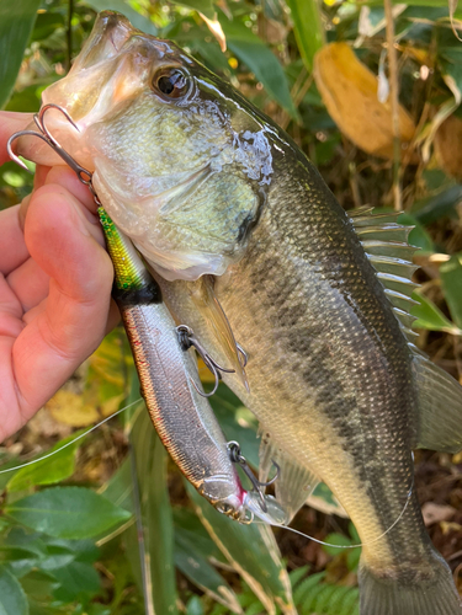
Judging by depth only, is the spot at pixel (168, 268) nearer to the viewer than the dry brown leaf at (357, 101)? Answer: yes
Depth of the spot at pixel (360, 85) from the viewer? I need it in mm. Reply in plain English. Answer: Seen from the camera, the spot at pixel (360, 85) lies at a depth of 324 millimetres.
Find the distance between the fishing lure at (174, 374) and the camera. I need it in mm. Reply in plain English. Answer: The fishing lure at (174, 374) sits 168 millimetres from the camera.
